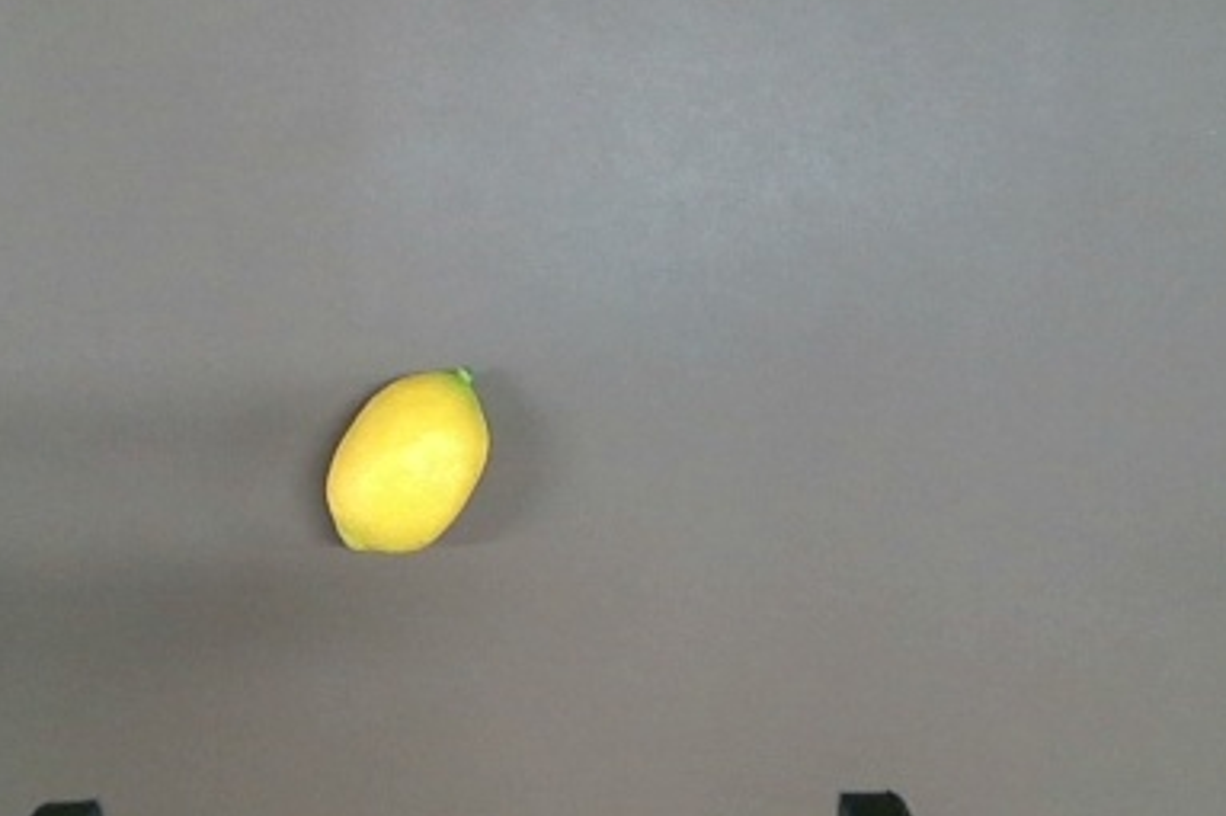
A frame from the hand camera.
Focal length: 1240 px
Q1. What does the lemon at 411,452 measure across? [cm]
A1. 6.7 cm

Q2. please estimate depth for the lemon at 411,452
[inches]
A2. 21.0 in

